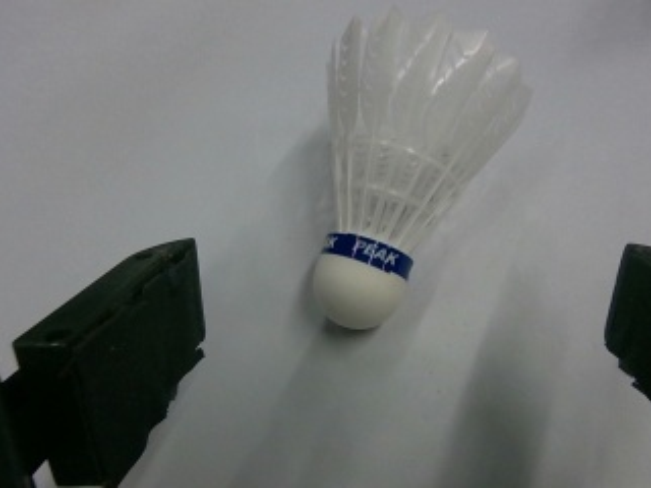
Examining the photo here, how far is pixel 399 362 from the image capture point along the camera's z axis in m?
0.12

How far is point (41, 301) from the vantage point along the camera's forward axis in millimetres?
147

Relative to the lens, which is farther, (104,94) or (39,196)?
(104,94)

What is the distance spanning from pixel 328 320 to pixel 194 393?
43 mm

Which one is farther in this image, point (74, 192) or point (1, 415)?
point (74, 192)

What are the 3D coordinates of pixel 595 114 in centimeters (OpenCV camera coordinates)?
(10.7, -5.1, 16.6)

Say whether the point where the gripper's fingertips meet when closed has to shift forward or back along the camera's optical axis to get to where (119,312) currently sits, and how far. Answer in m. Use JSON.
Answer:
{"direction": "back", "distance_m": 0.041}

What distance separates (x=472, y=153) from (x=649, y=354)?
6.7 centimetres

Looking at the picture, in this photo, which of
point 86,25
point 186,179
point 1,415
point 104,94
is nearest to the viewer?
point 1,415

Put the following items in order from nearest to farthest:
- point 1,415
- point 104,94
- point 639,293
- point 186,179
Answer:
point 1,415
point 639,293
point 186,179
point 104,94

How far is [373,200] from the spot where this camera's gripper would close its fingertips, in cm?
2.1

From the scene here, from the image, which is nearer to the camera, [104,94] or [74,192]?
[74,192]

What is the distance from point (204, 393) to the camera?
12.7 centimetres

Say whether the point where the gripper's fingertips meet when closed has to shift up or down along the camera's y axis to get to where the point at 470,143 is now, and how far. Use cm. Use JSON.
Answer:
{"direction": "up", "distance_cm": 3.5}

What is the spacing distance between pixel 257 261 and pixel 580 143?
0.418 feet

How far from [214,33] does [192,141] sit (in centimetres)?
7.0

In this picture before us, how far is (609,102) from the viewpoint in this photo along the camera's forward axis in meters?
0.17

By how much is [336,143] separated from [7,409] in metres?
0.09

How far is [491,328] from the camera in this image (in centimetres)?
12.7

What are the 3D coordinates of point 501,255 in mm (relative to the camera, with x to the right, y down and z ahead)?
(57, 4, 139)

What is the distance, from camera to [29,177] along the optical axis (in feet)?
0.58

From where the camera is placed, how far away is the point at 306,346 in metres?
0.13

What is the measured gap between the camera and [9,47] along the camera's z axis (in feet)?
0.73

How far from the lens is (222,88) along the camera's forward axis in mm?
194

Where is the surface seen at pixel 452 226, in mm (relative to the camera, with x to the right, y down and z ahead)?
(43, -6, 146)

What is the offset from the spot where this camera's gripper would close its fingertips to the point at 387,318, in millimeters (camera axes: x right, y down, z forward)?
(-2, 13, 9)

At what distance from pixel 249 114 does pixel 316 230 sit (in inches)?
2.54
